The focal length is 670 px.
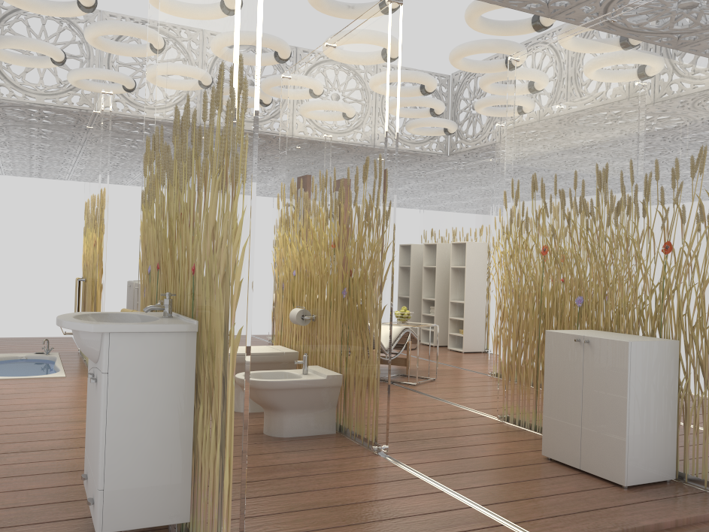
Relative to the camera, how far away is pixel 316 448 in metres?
3.85

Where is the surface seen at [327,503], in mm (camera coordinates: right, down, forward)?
(-120, 1048, 2948)

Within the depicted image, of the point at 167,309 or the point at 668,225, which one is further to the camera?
the point at 668,225

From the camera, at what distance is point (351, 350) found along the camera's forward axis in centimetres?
407

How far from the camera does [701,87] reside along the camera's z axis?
3398 mm

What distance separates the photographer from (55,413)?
448cm

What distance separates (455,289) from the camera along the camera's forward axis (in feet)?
30.0

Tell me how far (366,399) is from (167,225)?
5.29 feet

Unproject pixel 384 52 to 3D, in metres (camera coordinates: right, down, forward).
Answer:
(0.17, -1.22, 3.81)

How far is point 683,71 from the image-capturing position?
11.5 ft

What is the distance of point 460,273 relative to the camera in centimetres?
918

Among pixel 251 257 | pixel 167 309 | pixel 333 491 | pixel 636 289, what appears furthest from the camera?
pixel 636 289

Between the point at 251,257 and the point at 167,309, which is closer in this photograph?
the point at 251,257

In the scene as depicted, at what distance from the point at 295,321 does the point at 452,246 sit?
4.89m

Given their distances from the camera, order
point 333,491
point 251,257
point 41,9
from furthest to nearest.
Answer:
1. point 41,9
2. point 333,491
3. point 251,257

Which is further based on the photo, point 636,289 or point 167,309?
point 636,289

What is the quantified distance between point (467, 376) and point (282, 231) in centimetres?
272

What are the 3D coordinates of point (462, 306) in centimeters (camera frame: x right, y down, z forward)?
(148, 55, 919)

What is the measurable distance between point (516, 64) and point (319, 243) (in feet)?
6.15

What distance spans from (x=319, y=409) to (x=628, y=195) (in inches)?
87.5

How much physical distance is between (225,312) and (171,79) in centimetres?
140

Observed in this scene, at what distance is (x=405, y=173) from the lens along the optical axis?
38.6 ft

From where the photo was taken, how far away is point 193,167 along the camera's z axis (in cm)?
248
